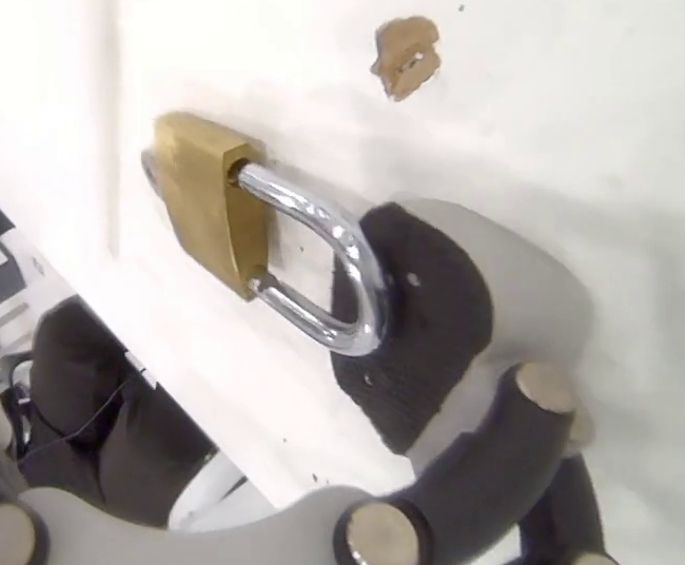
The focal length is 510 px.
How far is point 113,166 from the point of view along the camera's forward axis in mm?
169

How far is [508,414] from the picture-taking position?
8.3 centimetres

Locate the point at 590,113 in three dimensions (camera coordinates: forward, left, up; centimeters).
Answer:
(7.1, -3.2, 2.2)

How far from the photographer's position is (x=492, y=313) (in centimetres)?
8.9

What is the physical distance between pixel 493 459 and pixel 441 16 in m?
0.062

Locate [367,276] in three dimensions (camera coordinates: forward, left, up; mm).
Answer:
(97, -5, 1)

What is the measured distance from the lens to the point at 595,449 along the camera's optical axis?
109mm

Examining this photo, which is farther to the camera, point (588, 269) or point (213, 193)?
point (213, 193)

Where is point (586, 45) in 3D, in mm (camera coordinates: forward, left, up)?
(66, -30, 29)

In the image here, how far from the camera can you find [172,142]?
0.381 ft

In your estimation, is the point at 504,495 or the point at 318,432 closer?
the point at 504,495

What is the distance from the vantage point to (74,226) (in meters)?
0.237

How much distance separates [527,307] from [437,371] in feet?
0.063

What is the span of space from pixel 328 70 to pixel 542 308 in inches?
2.09

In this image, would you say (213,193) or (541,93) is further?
(213,193)

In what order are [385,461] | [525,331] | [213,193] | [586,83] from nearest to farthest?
1. [586,83]
2. [525,331]
3. [213,193]
4. [385,461]

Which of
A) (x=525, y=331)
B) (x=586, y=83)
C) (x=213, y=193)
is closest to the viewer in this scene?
(x=586, y=83)

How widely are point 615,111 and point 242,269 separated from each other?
0.269 ft

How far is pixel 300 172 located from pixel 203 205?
0.025m

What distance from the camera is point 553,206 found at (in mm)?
83

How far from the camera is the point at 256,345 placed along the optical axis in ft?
0.589

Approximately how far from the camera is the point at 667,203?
74mm

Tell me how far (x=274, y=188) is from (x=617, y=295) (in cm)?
6.1
